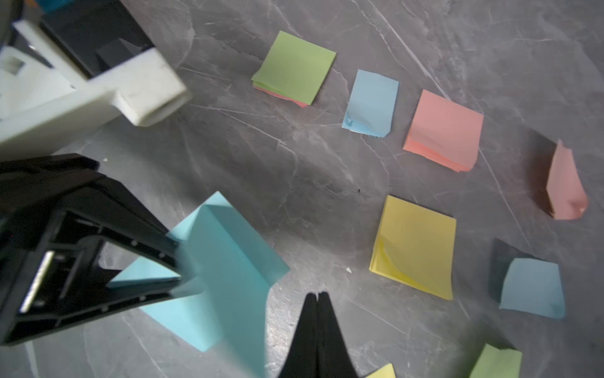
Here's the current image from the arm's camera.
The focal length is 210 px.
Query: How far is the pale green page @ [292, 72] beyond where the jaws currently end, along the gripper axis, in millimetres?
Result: about 211 millimetres
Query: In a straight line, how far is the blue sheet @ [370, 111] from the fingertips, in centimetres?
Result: about 20.0 centimetres
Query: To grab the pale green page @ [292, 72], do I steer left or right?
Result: left
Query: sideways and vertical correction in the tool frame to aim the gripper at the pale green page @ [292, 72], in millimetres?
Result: 24 millimetres left, then 86 millimetres up
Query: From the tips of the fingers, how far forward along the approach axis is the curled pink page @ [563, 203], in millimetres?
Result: about 137 millimetres
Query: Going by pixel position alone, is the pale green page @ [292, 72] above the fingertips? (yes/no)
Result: yes
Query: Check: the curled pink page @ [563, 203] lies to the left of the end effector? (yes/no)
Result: no
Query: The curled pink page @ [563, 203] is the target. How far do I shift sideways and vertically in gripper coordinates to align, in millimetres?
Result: 273 millimetres right, then 34 millimetres down
